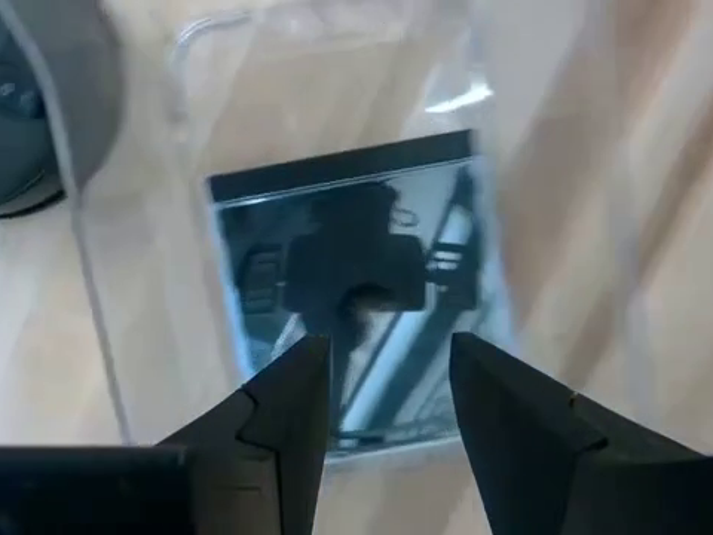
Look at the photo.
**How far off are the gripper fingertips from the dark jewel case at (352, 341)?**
Approximately 12.2 cm

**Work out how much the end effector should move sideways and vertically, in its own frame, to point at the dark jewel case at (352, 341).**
1.3 cm to the left, 5.4 cm down

